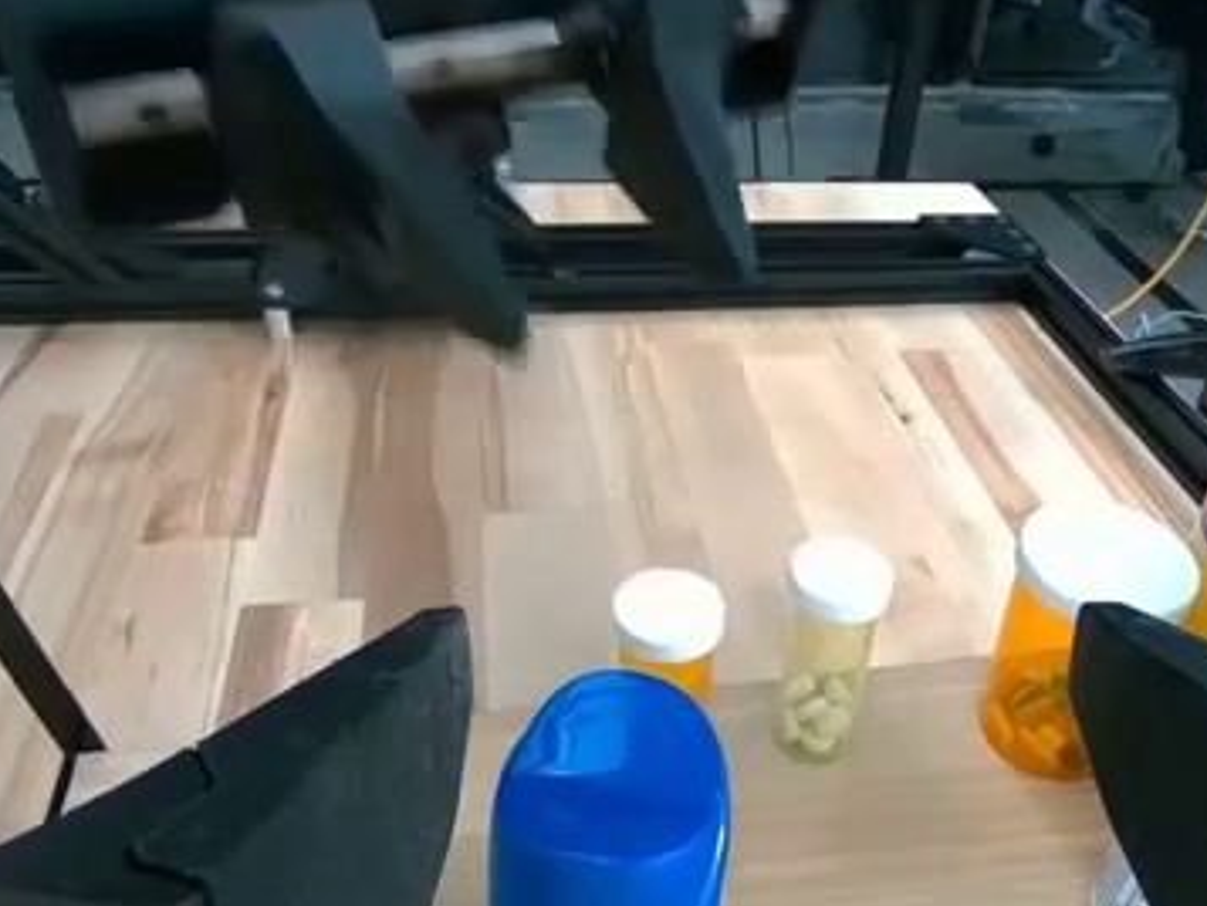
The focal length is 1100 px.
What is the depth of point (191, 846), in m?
0.061
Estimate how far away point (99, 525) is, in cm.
43.5
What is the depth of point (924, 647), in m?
0.408
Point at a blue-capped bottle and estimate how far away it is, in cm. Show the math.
Position in the image: (613, 785)
Edges: (491, 870), (725, 870)
Size in the image = 725 − 491 = 234 px
Actual size ≈ 3.8 cm
Distance = focal length × actual size / size in the image = 1100 × 3.8 / 234 = 17.9 cm
